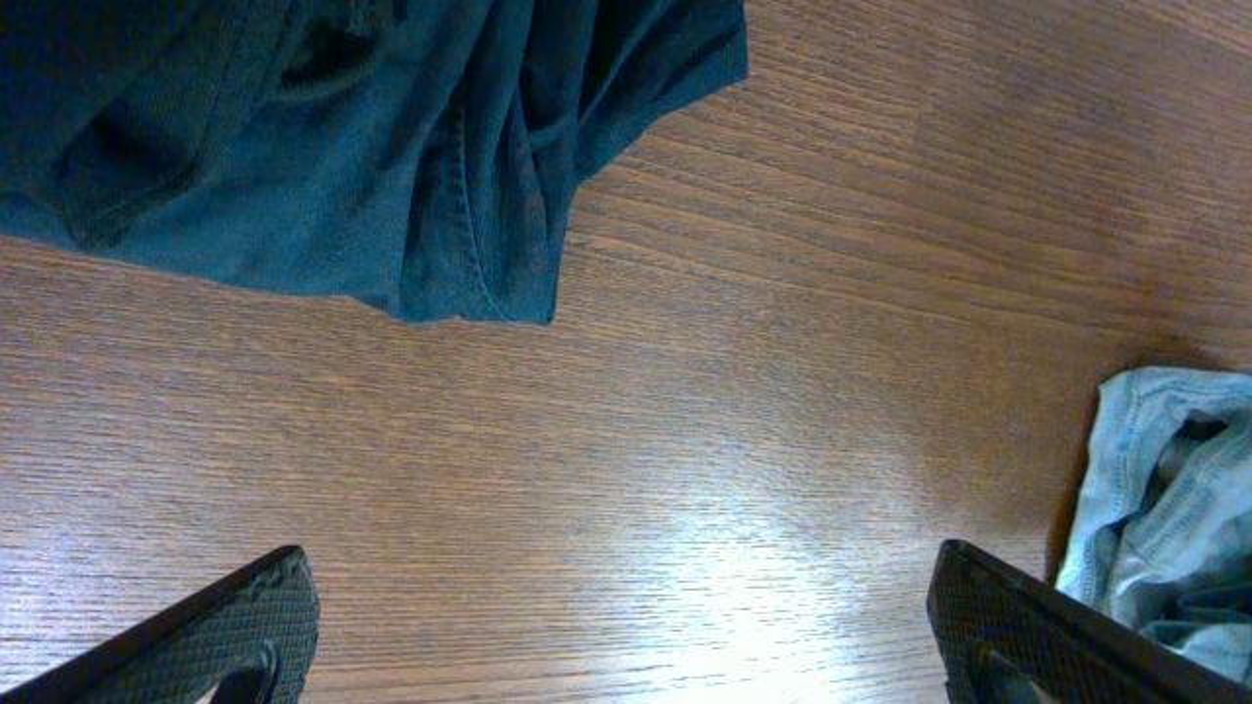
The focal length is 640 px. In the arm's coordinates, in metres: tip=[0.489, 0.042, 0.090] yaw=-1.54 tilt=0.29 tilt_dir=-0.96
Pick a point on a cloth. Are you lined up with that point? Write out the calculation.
Cloth: at (1159, 556)
Going straight down, the gripper lands at: (543, 372)
Error right in the picture ≈ 0.257 m
Error up in the picture ≈ -0.099 m
Picture right, in the arm's axes = (cos(yaw), sin(yaw)) = (cos(-1.54), sin(-1.54)) = (0.031, -1.000)
Picture up, in the arm's axes = (-sin(yaw), cos(yaw)) = (1.000, 0.031)
Move = error right × picture right + error up × picture up = 0.257 × (0.031, -1.000) + (-0.099) × (1.000, 0.031) = (-0.091, -0.260) m
New position = tip + move = (0.489, 0.042) + (-0.091, -0.260) = (0.398, -0.218) m
Length of the move = √((-0.091)² + (-0.260)²) = 0.275 m
Lined up (within 0.02 m)? 0.275 ≥ 0.02, so no
